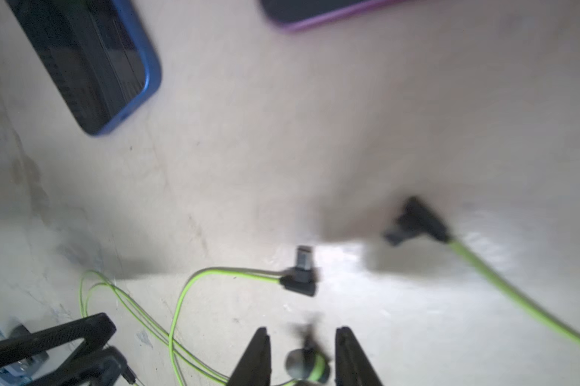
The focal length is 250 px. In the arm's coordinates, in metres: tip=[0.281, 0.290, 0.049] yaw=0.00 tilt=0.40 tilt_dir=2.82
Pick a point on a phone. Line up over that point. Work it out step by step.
Phone: at (77, 18)
Spot straight below the gripper: (332, 285)
Offset right in the picture ~ -0.136 m
Offset up in the picture ~ 0.118 m
Picture right, in the arm's axes = (cos(yaw), sin(yaw)) = (cos(0.00), sin(0.00)) = (1.000, 0.000)
Picture up, in the arm's axes = (-sin(yaw), cos(yaw)) = (0.000, 1.000)
Move = offset right * picture right + offset up * picture up = -0.136 * (1.000, 0.000) + 0.118 * (0.000, 1.000) = (-0.136, 0.118) m
Goal = tip + move = (0.281, 0.290) + (-0.136, 0.118) = (0.145, 0.408) m
Distance to move = sqrt((-0.136)**2 + 0.118**2) = 0.180 m
Lined up before the move (within 0.02 m)? 0.180 >= 0.02, so no
